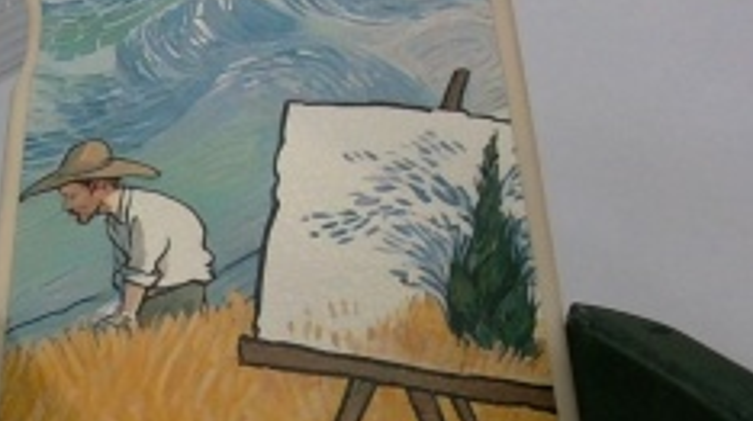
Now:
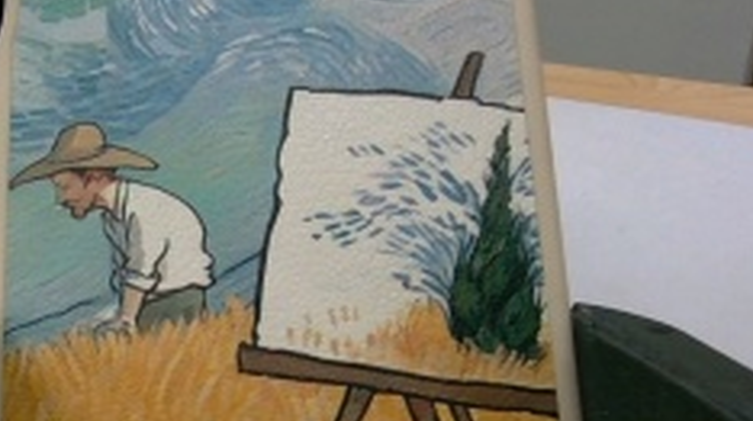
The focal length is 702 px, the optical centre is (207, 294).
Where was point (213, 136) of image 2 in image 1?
moved
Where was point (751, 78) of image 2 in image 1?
out of view
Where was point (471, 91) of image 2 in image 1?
moved
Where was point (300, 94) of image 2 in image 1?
moved
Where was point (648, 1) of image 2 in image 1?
out of view
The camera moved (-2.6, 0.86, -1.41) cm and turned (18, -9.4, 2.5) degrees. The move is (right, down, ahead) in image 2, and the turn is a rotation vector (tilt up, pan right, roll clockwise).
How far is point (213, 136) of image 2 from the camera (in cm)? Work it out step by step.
In image 1: it moved, so can't triangulate
Estimated depth ≈ 9.1 cm
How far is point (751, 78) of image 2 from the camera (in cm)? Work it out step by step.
In image 1: out of view, so can't triangulate
Estimated depth ≈ 124.4 cm
